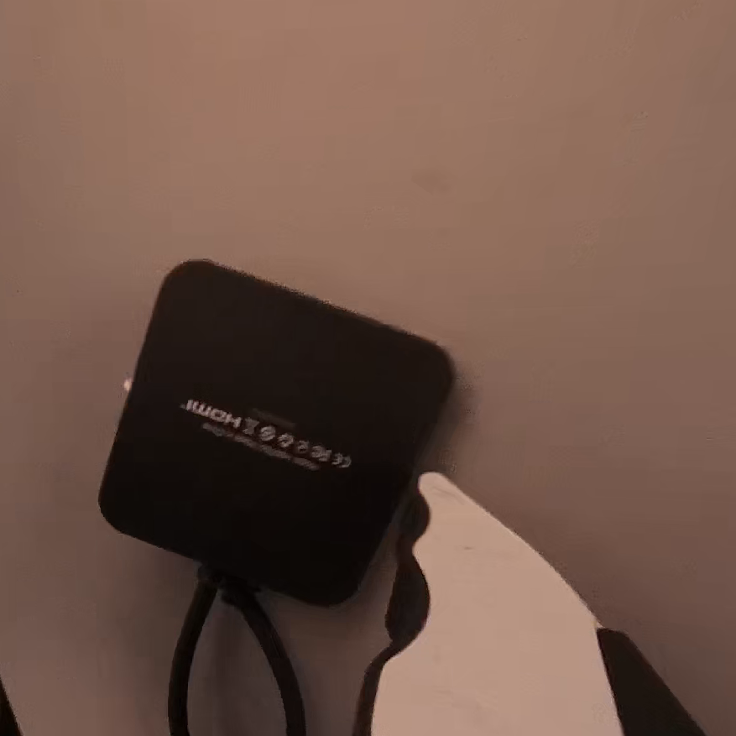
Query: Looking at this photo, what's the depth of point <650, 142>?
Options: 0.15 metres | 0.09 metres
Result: 0.15 metres
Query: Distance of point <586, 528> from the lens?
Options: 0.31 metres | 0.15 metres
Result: 0.15 metres
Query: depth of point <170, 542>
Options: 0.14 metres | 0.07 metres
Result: 0.14 metres
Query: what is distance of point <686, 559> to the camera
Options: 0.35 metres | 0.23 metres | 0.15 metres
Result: 0.15 metres
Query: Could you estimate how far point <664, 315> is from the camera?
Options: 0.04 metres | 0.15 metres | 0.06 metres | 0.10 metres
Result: 0.15 metres
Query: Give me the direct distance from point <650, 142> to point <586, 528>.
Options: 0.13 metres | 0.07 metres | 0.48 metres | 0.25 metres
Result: 0.07 metres
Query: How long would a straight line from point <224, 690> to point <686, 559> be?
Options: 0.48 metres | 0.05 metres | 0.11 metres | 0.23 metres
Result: 0.11 metres
